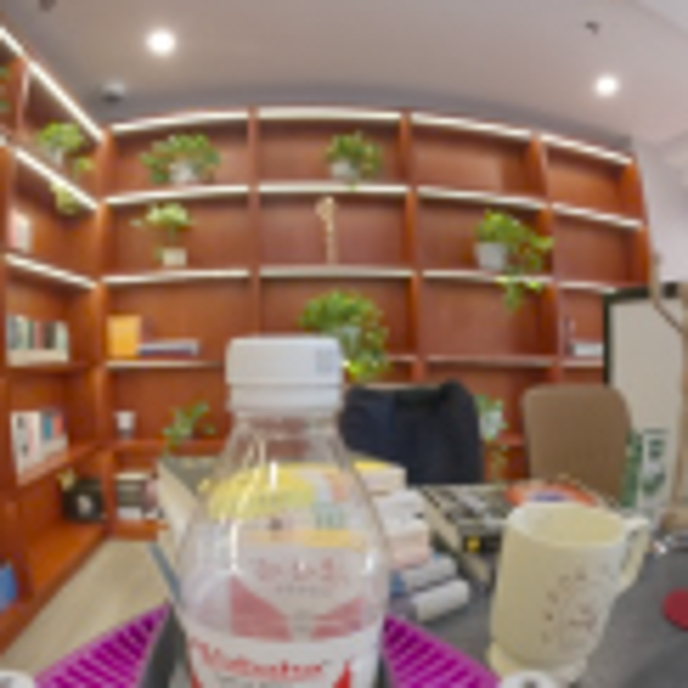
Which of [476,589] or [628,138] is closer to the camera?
[476,589]

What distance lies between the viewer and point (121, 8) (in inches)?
61.73

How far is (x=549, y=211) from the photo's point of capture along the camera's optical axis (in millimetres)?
2499

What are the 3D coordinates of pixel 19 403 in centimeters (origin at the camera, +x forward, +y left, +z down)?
(186.7, 144.8, 22.8)

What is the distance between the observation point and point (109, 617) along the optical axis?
1510 millimetres

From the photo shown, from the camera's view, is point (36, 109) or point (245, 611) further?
point (36, 109)

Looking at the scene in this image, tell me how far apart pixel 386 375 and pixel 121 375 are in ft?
4.631

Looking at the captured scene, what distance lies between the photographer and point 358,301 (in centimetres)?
236.2

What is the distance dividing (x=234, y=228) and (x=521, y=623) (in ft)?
8.165

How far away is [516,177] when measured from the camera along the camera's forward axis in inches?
106.14

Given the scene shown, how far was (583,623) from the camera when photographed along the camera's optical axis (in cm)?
24.6

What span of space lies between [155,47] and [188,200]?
87.3cm

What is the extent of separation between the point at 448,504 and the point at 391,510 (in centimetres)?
14.3

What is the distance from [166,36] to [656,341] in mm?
2270

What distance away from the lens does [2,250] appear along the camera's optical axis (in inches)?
56.23

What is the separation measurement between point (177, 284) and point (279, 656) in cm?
258.4

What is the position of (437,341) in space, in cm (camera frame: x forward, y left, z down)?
(258.8, -49.4, -2.4)

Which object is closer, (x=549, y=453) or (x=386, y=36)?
(x=549, y=453)

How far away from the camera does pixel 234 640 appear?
10.5 centimetres

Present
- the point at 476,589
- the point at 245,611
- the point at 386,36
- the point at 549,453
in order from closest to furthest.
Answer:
the point at 245,611
the point at 476,589
the point at 549,453
the point at 386,36

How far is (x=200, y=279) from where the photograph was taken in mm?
2467

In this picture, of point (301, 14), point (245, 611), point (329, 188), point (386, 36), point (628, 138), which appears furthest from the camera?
point (628, 138)

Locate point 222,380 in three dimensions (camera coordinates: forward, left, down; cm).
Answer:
(253.1, 63.2, 18.6)
